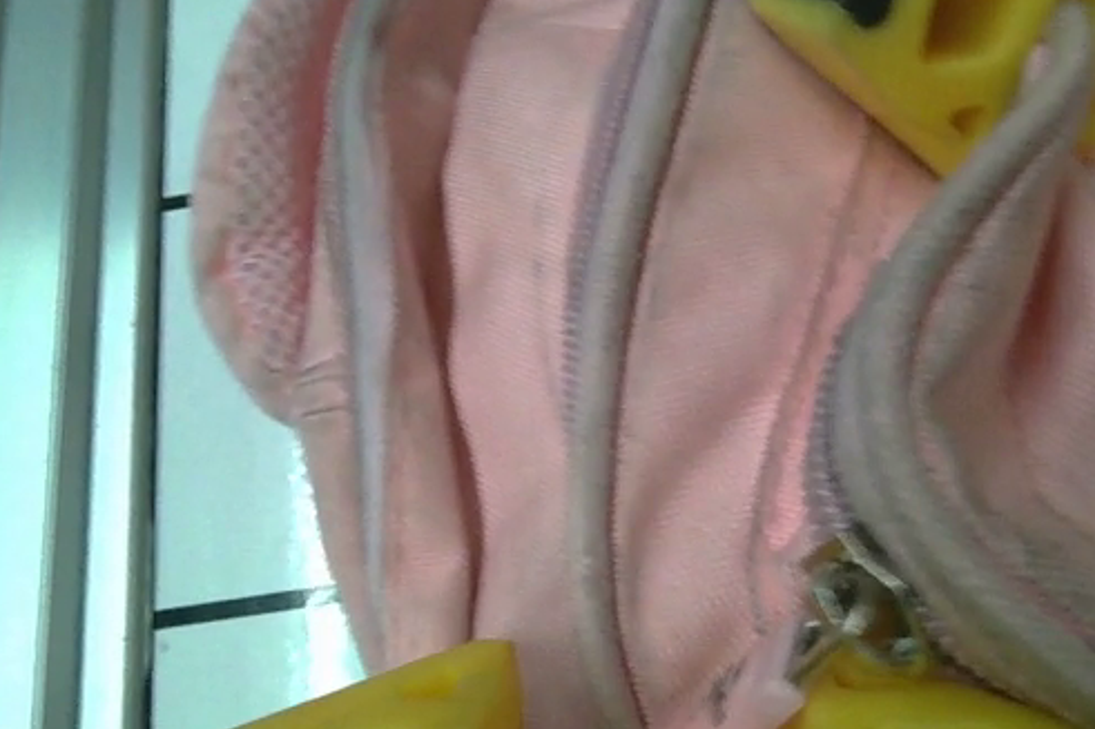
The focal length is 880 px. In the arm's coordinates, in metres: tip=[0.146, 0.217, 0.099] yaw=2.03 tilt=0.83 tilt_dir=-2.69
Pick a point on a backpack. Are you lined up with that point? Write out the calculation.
Backpack: pixel (614, 322)
Where the gripper would land if it went straight down: (636, 685)
Offset right in the picture ≈ -0.001 m
Offset up in the picture ≈ 0.042 m
Picture right, in the arm's axes = (cos(yaw), sin(yaw)) = (cos(2.03), sin(2.03)) = (-0.443, 0.896)
Picture up, in the arm's axes = (-sin(yaw), cos(yaw)) = (-0.896, -0.443)
Move = offset right * picture right + offset up * picture up = -0.001 * (-0.443, 0.896) + 0.042 * (-0.896, -0.443) = (-0.037, -0.020) m
New position = tip + move = (0.146, 0.217) + (-0.037, -0.020) = (0.109, 0.197) m
Distance to move = sqrt((-0.037)^2 + (-0.020)^2) = 0.042 m
Lined up (within 0.02 m)? 0.042 >= 0.02, so no
